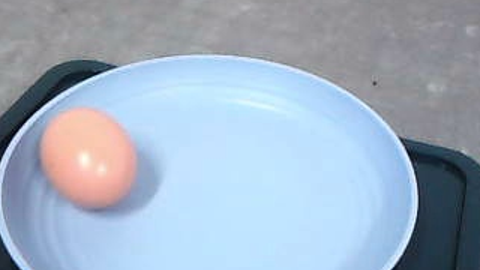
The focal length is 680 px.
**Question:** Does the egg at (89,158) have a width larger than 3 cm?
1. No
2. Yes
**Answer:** 2.

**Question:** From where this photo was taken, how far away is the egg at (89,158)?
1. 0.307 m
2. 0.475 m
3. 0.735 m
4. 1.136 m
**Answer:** 1.

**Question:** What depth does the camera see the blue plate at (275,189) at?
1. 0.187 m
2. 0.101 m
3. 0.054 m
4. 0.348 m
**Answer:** 4.

